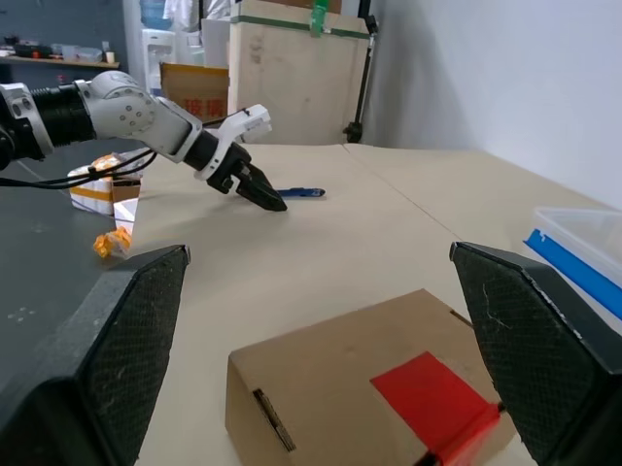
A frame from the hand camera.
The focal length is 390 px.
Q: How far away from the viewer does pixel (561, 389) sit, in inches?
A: 2.5 in
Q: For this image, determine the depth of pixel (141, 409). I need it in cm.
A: 7.1 cm
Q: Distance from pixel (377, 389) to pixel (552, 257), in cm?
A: 34.2 cm
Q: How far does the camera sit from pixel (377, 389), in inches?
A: 7.5 in
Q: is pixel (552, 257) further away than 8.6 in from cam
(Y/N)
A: Y
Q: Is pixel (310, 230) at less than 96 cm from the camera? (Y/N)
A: Y
